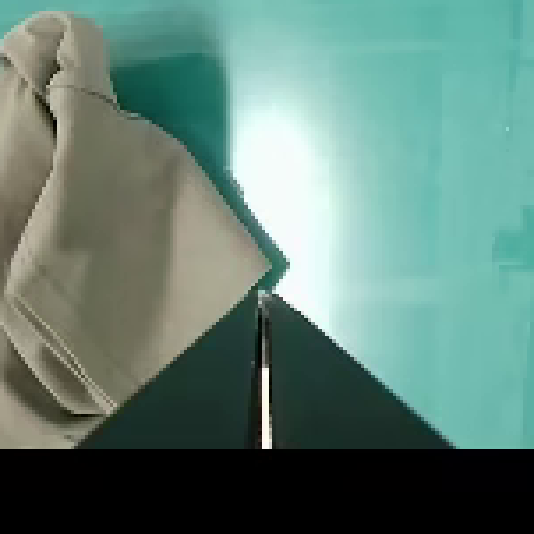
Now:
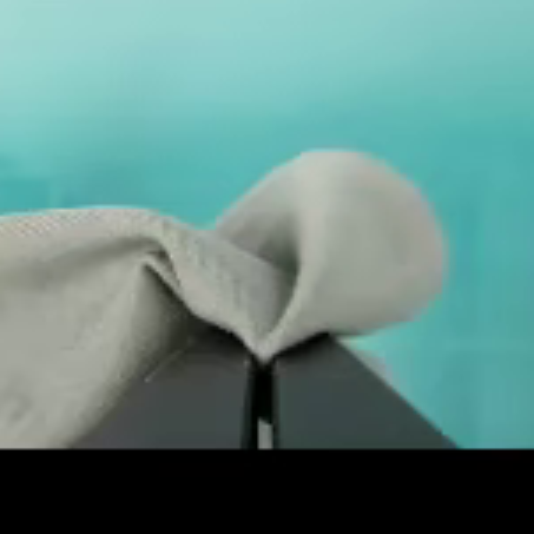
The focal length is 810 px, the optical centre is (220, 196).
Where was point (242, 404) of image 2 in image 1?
on the gripper
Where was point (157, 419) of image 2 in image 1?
on the gripper
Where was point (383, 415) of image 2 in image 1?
on the gripper
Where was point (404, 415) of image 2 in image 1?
on the gripper
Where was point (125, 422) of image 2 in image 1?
on the gripper
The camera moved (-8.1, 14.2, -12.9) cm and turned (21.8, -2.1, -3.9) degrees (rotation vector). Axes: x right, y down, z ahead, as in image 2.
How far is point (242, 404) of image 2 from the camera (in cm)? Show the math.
Same point in image 1: it moves with the camera, so can't triangulate
Estimated depth ≈ 11.6 cm
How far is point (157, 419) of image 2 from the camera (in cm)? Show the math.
Same point in image 1: it moves with the camera, so can't triangulate
Estimated depth ≈ 11.1 cm
